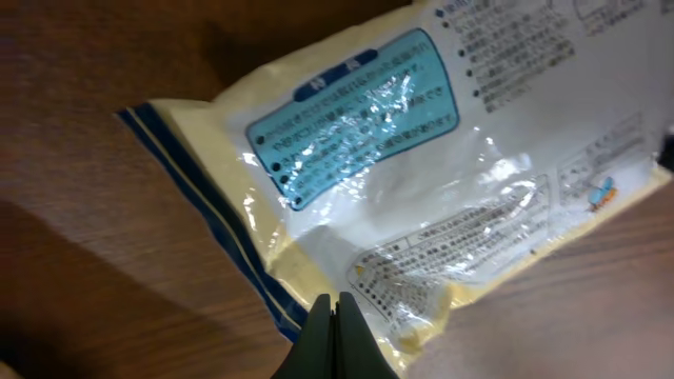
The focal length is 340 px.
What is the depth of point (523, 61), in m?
0.11
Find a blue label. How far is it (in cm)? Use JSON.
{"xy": [375, 106], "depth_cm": 9.9}
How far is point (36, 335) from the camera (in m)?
0.13
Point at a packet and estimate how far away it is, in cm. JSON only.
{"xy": [417, 153], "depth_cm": 10.8}
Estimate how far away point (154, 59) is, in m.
0.11
